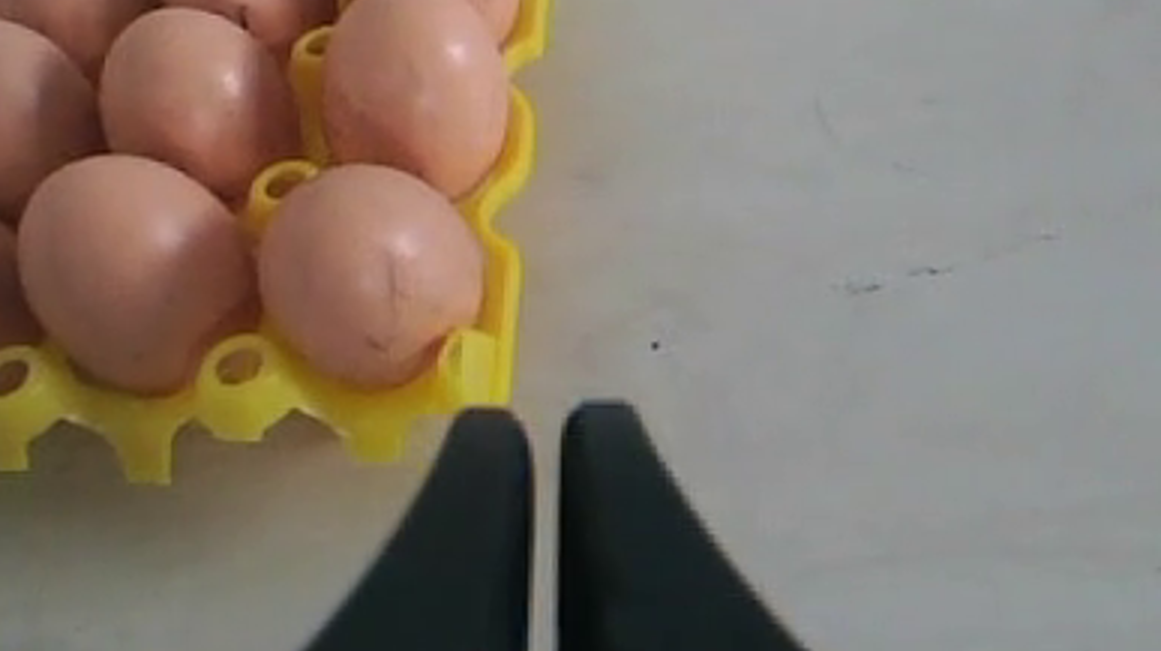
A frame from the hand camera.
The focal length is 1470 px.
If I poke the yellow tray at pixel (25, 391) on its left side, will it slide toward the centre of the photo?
Yes.

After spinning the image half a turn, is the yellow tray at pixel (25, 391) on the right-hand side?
Yes.

